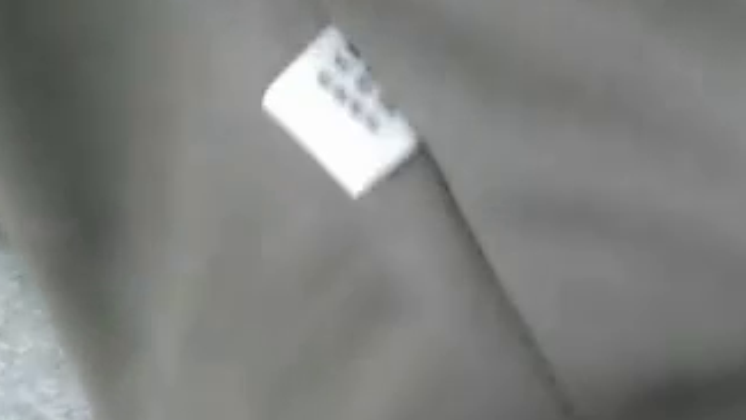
Prompt: How wide does the small white tag measure? A rough figure will do.
Response: approx. 14 mm

Prompt: distance from camera to the small white tag? A rough figure will do.
Response: approx. 144 mm

Prompt: what length is the small white tag
A rough figure will do.
Response: approx. 20 mm

